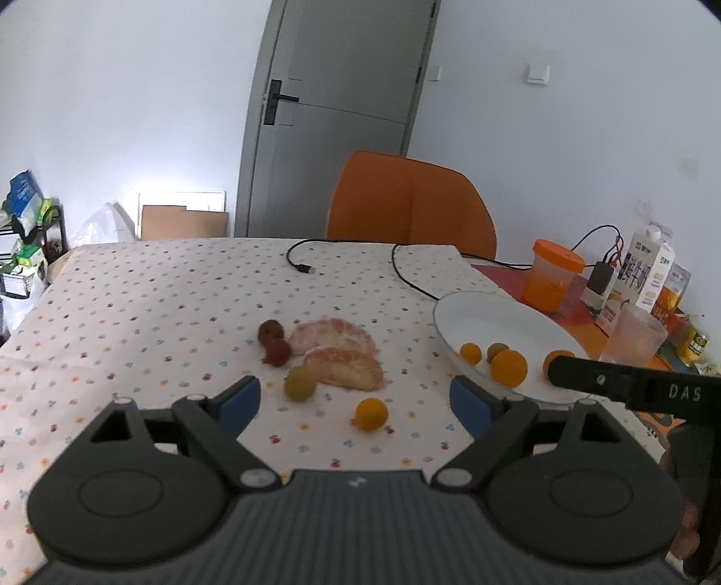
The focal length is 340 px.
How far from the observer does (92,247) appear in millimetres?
402

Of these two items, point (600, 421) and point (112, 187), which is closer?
point (600, 421)

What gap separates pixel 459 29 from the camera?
120.5cm

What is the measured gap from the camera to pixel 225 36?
3.683ft

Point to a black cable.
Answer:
(401, 277)

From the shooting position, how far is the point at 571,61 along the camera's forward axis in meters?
0.74

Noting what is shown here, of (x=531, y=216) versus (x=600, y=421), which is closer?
(x=600, y=421)

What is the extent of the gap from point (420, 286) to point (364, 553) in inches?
18.06

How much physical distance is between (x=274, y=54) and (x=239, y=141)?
0.48m

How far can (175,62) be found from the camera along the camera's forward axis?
1.10m

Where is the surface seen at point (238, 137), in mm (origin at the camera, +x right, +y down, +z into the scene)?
(-582, -794, 1428)

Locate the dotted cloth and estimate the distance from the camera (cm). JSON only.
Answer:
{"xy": [157, 306], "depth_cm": 31.9}

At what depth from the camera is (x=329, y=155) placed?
1.62m

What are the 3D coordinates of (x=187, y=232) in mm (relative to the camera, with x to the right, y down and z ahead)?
(-835, -333, 1474)

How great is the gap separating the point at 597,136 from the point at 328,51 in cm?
128.1

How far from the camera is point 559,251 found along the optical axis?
0.50 m

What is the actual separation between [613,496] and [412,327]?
34.5cm

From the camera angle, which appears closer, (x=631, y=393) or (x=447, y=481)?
(x=447, y=481)

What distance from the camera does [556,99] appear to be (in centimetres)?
84.4
